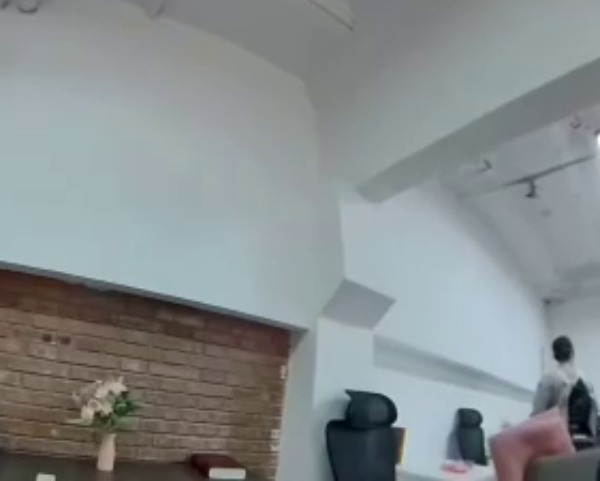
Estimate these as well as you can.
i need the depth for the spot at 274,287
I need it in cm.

Approximately 149.1 centimeters

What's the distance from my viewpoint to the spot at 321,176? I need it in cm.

Approximately 196.5 centimeters

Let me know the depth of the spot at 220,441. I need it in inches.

Approximately 46.7 inches

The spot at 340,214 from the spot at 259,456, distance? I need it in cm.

Approximately 119.2 centimeters

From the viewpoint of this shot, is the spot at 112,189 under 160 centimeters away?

Yes

